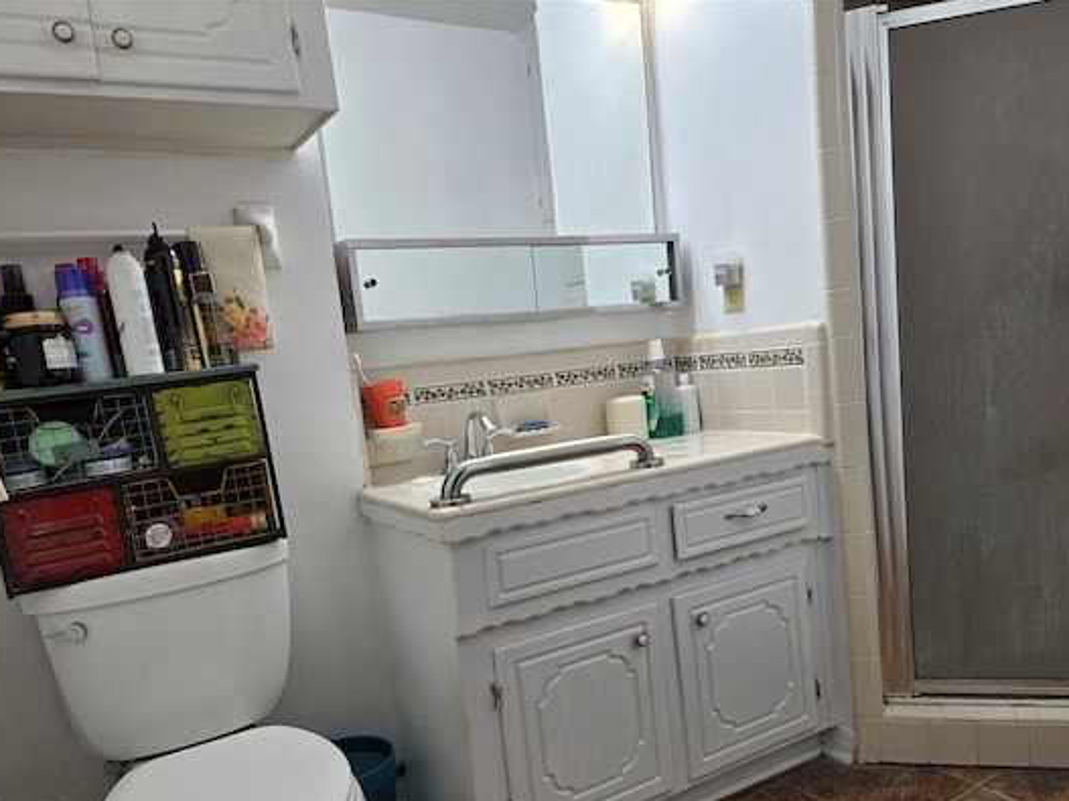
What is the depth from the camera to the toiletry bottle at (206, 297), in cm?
158.7
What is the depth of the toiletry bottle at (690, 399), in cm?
227.9
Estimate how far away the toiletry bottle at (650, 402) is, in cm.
227.0
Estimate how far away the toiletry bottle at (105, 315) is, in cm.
150.9
